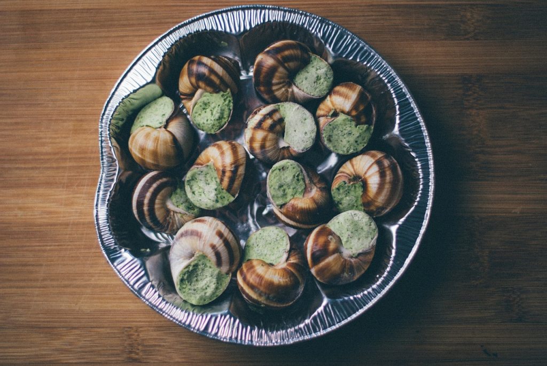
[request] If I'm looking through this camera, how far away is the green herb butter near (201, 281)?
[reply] 8.8 in
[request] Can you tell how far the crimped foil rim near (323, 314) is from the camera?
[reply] 8.7 in
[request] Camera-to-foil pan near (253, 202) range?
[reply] 9.5 in
